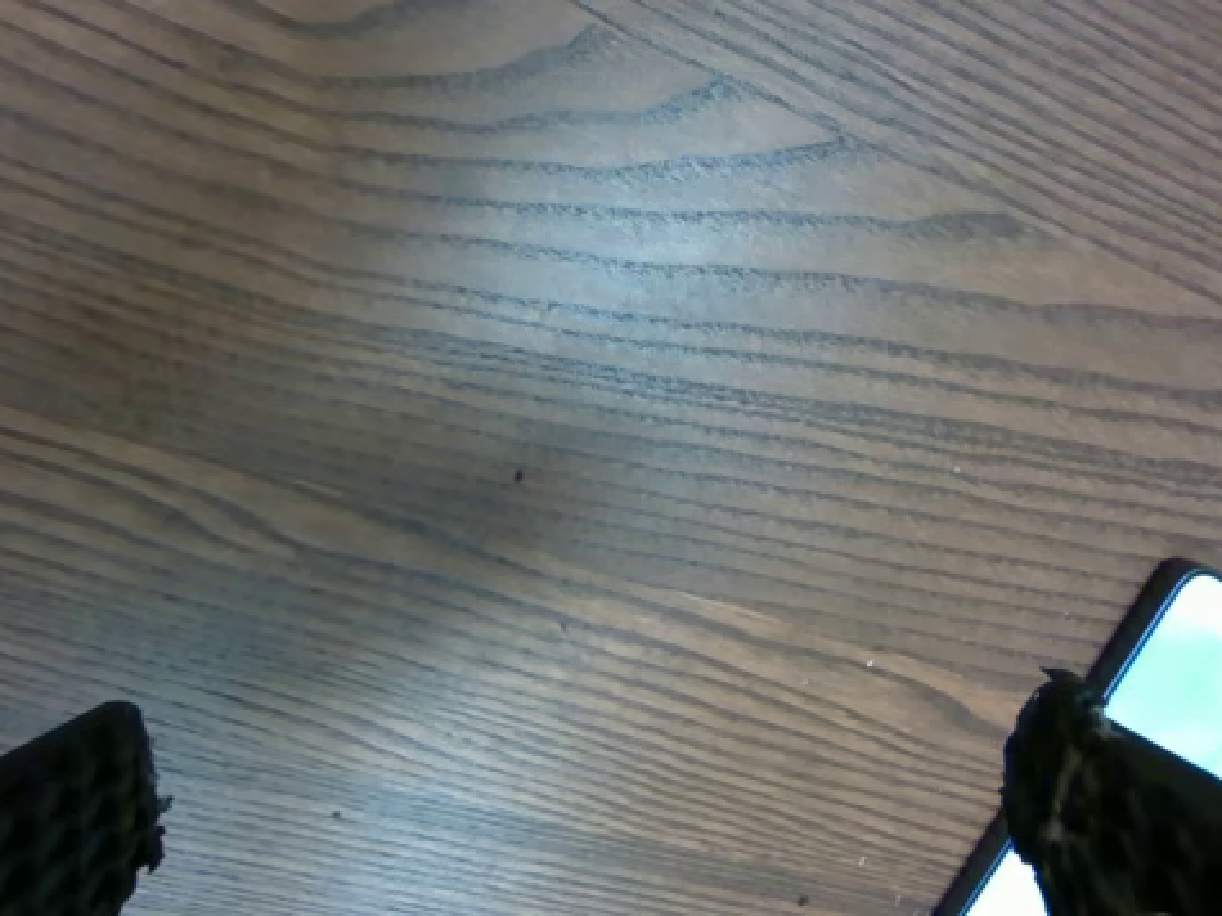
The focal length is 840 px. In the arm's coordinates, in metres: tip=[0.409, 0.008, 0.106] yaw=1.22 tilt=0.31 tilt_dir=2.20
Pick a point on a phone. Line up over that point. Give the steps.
Phone: pixel (1218, 675)
Spot straight below the gripper: (478, 501)
Offset right in the picture ≈ 0.215 m
Offset up in the picture ≈ -0.059 m
Picture right, in the arm's axes = (cos(yaw), sin(yaw)) = (cos(1.22), sin(1.22)) = (0.344, 0.939)
Picture up, in the arm's axes = (-sin(yaw), cos(yaw)) = (-0.939, 0.344)
Move = offset right · picture right + offset up · picture up = 0.215 · (0.344, 0.939) + (-0.059) · (-0.939, 0.344) = (0.129, 0.182) m
New position = tip + move = (0.409, 0.008) + (0.129, 0.182) = (0.538, 0.190) m
Distance to move = √(0.129² + 0.182²) = 0.223 m
Lined up before moving (within 0.02 m)? 0.223 ≥ 0.02, so no
